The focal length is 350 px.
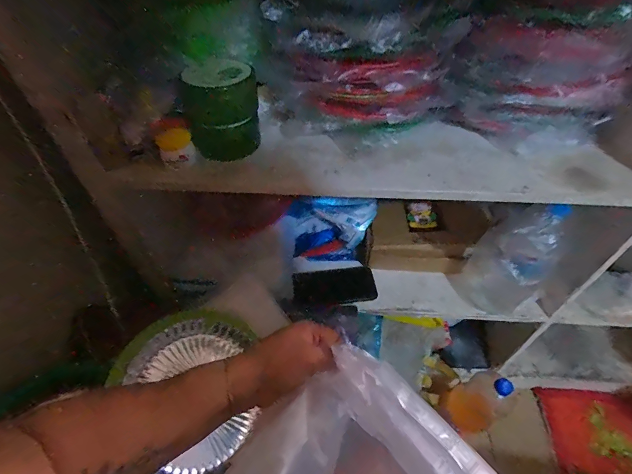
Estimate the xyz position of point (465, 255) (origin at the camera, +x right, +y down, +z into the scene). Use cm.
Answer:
(29.1, 3.5, 67.2)

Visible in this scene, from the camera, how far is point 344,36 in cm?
42.7

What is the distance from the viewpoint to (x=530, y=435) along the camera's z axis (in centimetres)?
85.3

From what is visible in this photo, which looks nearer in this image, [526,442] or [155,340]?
[155,340]

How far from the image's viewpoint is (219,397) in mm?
344

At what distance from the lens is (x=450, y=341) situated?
0.912 meters

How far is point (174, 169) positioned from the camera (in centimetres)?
47.0

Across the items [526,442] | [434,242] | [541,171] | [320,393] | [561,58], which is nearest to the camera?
[320,393]

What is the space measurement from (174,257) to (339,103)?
1.279ft

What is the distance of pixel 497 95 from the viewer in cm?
46.0

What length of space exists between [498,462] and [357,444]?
677 millimetres

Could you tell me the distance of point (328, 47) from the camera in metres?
0.433

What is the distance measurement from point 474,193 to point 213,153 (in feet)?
1.176

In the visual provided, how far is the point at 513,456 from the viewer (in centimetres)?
86.2

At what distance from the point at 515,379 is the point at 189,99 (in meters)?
0.946

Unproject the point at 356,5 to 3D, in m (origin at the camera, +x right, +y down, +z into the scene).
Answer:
(0.048, -0.273, 0.407)

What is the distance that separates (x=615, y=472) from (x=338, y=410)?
0.904 meters

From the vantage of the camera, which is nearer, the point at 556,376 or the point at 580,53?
the point at 580,53

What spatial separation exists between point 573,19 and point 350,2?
0.832ft

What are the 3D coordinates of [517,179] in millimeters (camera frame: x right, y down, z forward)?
(273, -78, 468)

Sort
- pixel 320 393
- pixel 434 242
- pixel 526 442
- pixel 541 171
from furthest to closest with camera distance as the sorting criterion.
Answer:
1. pixel 526 442
2. pixel 434 242
3. pixel 541 171
4. pixel 320 393

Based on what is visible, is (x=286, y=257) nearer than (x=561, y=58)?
No

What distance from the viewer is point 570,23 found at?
1.298 ft
